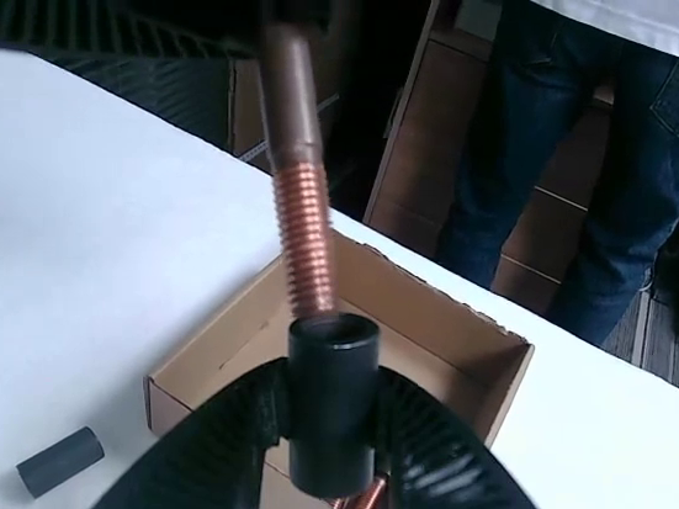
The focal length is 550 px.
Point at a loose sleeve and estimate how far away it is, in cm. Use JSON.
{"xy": [59, 460], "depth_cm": 26.1}
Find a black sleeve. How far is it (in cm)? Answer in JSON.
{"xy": [333, 371], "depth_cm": 12.3}
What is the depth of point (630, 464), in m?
0.347
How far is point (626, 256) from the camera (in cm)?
96.2
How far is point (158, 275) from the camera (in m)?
0.364
